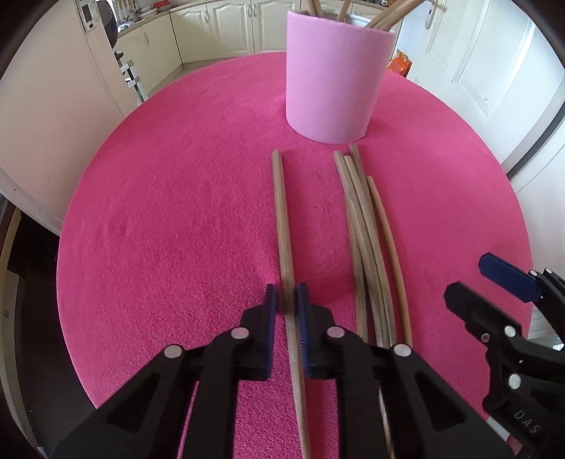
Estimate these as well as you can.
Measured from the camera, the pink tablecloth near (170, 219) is 6 inches away.
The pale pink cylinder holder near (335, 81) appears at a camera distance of 5 inches.
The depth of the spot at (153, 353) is 5 inches.
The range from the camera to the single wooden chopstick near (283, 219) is 6 inches.
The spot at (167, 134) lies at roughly 8 inches from the camera.
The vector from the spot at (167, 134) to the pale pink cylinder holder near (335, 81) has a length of 7 inches.
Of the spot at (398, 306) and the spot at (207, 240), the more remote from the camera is the spot at (207, 240).
